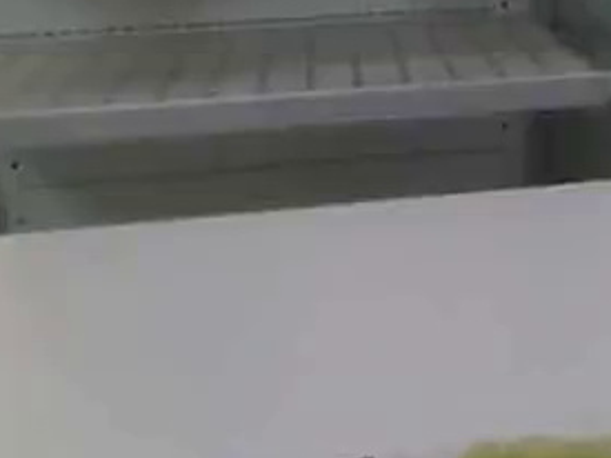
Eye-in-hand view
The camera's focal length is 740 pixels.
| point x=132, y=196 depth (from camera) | 1261 millimeters. |
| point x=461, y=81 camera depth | 854 millimeters. |
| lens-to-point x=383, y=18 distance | 1180 millimeters. |
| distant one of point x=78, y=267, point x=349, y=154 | Point x=349, y=154. |
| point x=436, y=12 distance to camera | 1173 millimeters. |
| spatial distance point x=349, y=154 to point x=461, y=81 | 384 millimeters. |
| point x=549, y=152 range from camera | 1116 millimeters. |
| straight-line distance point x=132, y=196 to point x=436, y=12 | 566 millimeters. |
